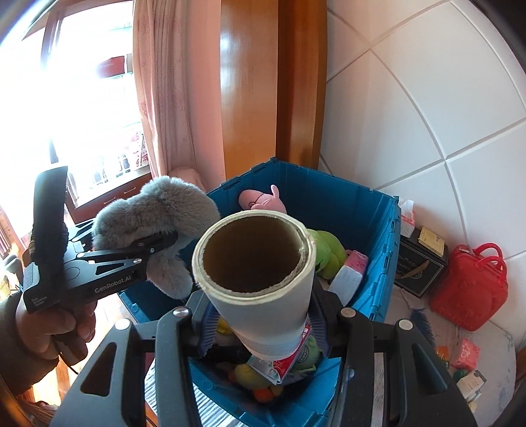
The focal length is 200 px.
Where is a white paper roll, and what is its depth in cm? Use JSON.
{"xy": [260, 279], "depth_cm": 11.8}
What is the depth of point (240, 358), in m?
0.300
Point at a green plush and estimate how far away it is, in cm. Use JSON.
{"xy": [329, 246], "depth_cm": 41.7}
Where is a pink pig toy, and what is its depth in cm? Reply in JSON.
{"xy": [263, 200], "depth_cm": 46.1}
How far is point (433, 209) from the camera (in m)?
0.494
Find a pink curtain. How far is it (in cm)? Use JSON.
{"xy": [164, 99], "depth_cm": 96.3}
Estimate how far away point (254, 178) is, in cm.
55.2
